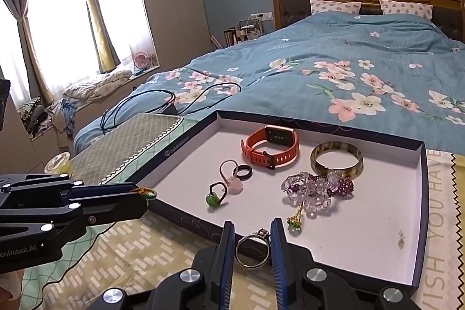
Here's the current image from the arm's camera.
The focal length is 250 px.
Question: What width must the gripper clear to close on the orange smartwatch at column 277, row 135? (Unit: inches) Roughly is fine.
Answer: 3 in

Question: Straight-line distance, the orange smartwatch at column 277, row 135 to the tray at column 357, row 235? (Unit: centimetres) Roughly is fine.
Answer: 17 cm

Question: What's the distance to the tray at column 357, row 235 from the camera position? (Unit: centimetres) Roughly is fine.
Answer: 20 cm

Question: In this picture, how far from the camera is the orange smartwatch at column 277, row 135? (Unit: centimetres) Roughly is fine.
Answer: 32 cm

